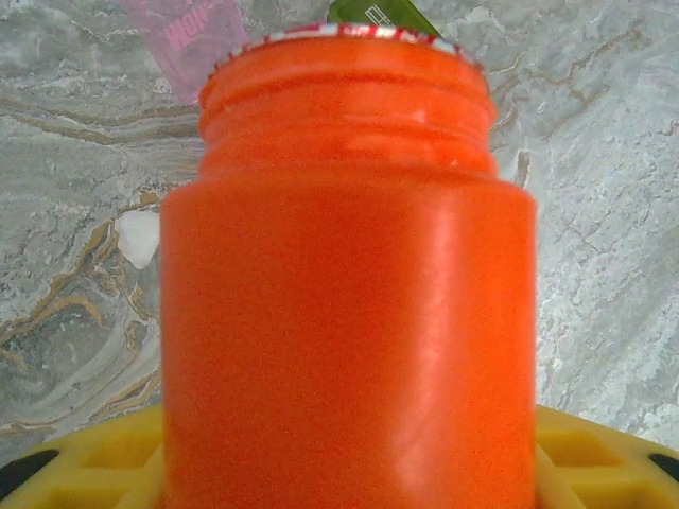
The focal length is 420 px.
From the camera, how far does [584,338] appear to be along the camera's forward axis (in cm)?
17.3

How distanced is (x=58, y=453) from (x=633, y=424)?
0.666 feet

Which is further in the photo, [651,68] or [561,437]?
[651,68]

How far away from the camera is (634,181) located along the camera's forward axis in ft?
0.622

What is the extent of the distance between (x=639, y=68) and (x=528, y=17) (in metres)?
0.062

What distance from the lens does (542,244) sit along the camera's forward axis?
0.572ft

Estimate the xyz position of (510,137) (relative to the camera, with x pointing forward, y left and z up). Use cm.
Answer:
(17.8, -7.1, 5.1)

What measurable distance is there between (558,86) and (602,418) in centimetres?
14.5

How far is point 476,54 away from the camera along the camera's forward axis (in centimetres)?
17.9

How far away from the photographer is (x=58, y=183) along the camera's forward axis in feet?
0.446

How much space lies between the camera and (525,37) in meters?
0.186

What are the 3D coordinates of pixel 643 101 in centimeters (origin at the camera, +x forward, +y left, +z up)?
(19.7, -14.3, 7.4)

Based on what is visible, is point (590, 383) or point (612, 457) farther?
point (590, 383)

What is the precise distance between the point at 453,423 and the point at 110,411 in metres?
0.123

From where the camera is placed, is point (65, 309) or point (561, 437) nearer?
point (561, 437)

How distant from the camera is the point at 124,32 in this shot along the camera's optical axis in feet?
0.482

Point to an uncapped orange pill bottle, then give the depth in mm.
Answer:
(350, 319), 47 mm

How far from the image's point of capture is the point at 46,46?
0.460ft
